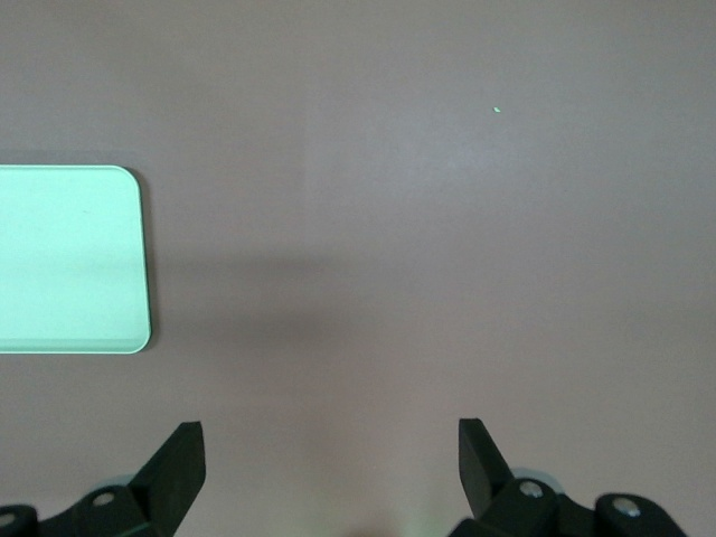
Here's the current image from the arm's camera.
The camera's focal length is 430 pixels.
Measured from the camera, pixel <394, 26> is 54.6 centimeters away.
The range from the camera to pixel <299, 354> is 62.8 centimeters.
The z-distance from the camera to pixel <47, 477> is 67.0 centimeters.
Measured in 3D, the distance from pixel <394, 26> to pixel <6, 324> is 68.2 centimeters.
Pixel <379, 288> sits 60.9 centimeters from the camera.
